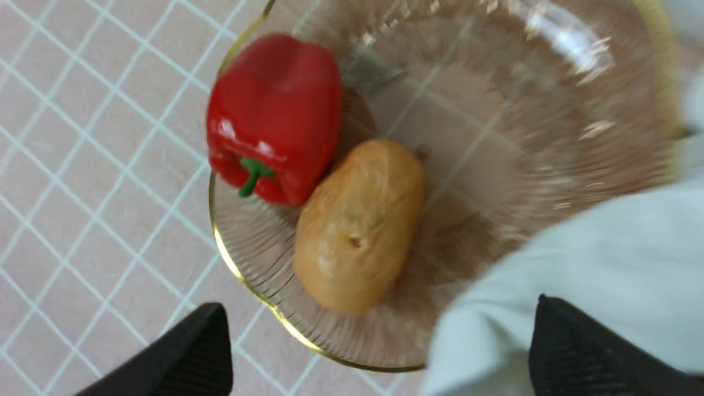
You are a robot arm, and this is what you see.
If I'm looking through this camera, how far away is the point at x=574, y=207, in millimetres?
284 mm
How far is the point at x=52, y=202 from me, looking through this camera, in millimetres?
381 mm
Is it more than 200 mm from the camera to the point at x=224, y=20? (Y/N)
Y
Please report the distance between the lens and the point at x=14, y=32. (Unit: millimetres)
406 mm
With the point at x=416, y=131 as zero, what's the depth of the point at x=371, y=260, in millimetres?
-62 mm
